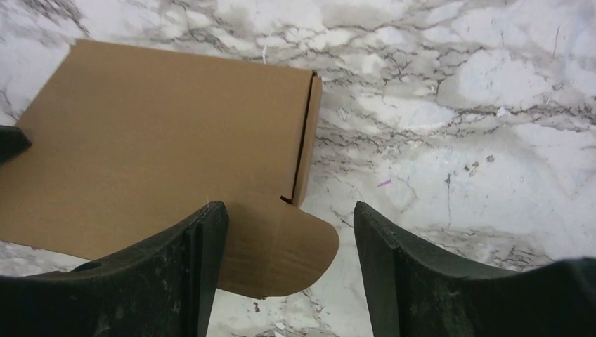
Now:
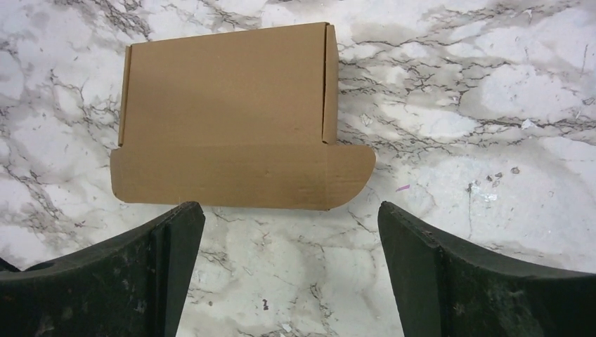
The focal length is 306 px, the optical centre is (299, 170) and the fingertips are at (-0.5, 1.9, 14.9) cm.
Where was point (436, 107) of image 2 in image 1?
[415, 98]
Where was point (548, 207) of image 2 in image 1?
[519, 192]
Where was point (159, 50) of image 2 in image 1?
[109, 53]
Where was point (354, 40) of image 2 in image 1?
[325, 25]
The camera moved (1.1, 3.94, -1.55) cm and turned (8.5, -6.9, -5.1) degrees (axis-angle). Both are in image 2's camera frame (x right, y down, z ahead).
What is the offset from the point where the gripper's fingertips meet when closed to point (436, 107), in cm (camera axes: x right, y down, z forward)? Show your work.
Same point in image 1: (415, 98)
Lens distortion: small
Without the rotation = (415, 98) rotated by (-8.5, 6.9, 5.1) degrees = (461, 154)
Disparity in y = 154 - 107 = 47 px
Pixels from centre = 154 - 170 = -16 px
Depth = (focal length * move down - pixels from centre * move ahead) / disparity = (306 * 3.94 - (-16) * (-1.55)) / 47 = (1205.64 - 24.8) / 47 = 1180.84 / 47 = 25.1 cm
Right of the camera = (x - centre x) * depth / focal length = (436 - 299) * 25.1 / 306 = 11.2 cm
Down from the camera = (y - centre y) * depth / focal length = (107 - 170) * 25.1 / 306 = -5.2 cm
From the fingertips = (right, down, depth) - fingertips = (11.2, -5.2, 25.1) - (-0.5, 1.9, 14.9) = (11.7, -7.1, 10.2) cm
If I closed now, would that point be between the fingertips? no
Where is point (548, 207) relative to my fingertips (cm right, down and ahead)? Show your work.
Same point in image 1: (519, 192)
Lens distortion: small
Without the rotation = (519, 192) rotated by (-8.5, 6.9, 5.1) degrees = (583, 267)
Disparity in y = 267 - 207 = 60 px
Pixels from centre = 267 - 170 = 97 px
Depth = (focal length * move down - pixels from centre * move ahead) / disparity = (306 * 3.94 - 97 * (-1.55)) / 60 = (1205.64 - (-150.35)) / 60 = 1355.99 / 60 = 22.6 cm
Right of the camera ≈ 18.6 cm
Down from the camera ≈ 2.8 cm
From the fingertips = (right, down, depth) - fingertips = (18.6, 2.8, 22.6) - (-0.5, 1.9, 14.9) = (19.1, 0.9, 7.7) cm
If I closed now, would that point be between the fingertips? no
